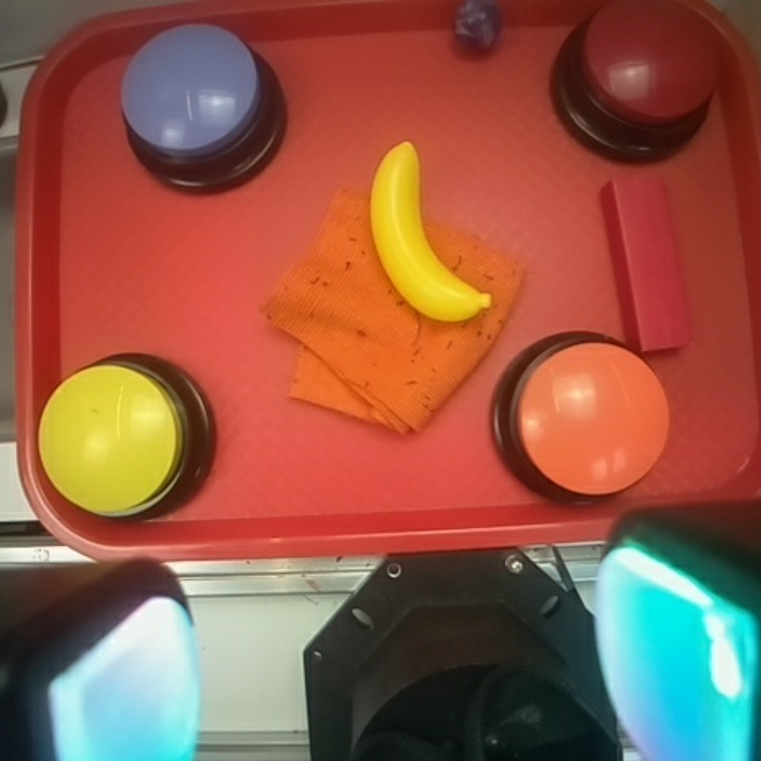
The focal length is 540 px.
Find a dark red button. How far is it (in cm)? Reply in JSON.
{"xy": [651, 63], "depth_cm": 25.5}
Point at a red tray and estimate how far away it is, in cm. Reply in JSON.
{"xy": [77, 246], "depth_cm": 28.8}
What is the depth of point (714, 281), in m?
0.282
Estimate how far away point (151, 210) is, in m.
0.286
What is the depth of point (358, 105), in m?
0.289
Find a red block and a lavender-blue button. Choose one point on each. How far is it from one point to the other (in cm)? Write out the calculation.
Red block: pixel (643, 264), depth ≈ 26.8 cm
Lavender-blue button: pixel (195, 92), depth ≈ 25.9 cm
Gap across the image ≈ 23.9 cm
Depth gap = 26.8 − 25.9 = 0.9 cm
Distance = √(gap across the image² + depth gap²) = √(23.9² + 0.9²) = 23.9 cm
